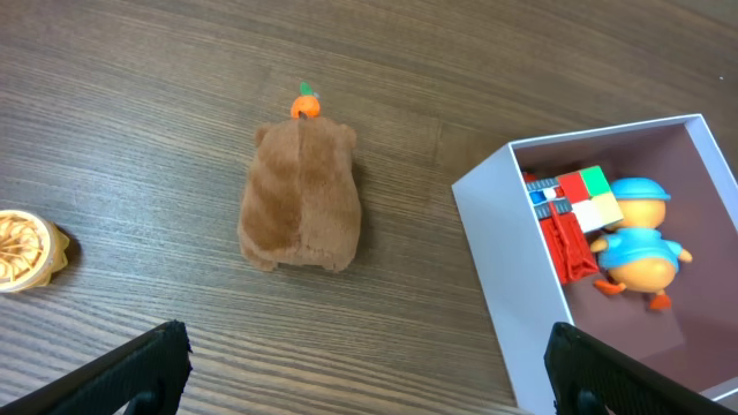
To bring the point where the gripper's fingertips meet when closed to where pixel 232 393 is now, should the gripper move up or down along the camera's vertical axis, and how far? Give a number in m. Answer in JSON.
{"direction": "down", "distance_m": 0.093}

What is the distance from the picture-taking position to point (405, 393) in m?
0.280

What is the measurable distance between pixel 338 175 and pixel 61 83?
9.48 inches

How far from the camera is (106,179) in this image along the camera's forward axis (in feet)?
0.903

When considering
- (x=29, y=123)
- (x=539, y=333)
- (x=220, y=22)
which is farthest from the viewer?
(x=220, y=22)

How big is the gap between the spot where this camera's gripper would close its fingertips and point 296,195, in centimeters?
13.3

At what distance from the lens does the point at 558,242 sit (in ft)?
0.901

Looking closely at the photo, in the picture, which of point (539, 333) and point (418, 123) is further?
point (418, 123)

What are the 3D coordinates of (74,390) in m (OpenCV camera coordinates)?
(-0.049, 0.030, 0.061)

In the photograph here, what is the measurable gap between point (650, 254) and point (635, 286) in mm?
31

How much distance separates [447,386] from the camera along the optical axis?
28.8 centimetres

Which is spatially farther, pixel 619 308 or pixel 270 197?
pixel 619 308

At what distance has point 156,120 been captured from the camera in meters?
0.295

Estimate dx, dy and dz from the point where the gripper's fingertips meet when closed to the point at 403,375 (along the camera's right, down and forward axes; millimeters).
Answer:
(26, 93, 188)

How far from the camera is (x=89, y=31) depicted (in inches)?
11.98

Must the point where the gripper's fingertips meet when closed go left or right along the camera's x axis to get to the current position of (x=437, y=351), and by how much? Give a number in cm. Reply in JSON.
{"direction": "right", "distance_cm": 5.4}

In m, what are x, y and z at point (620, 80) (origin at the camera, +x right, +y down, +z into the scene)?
(0.289, -0.148, 0.426)

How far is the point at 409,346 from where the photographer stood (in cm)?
29.0

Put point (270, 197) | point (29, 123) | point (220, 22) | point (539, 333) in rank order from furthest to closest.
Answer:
point (220, 22), point (29, 123), point (539, 333), point (270, 197)

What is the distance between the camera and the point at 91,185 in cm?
27.2

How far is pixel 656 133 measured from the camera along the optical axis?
0.310 meters

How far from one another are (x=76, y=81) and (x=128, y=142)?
2.61 inches

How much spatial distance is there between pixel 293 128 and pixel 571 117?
0.308 m

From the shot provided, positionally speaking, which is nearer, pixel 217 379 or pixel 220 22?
pixel 217 379

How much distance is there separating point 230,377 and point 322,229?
5.12 inches

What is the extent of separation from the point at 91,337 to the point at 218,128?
0.569ft

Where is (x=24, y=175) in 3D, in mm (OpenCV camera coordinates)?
(-246, -24, 264)
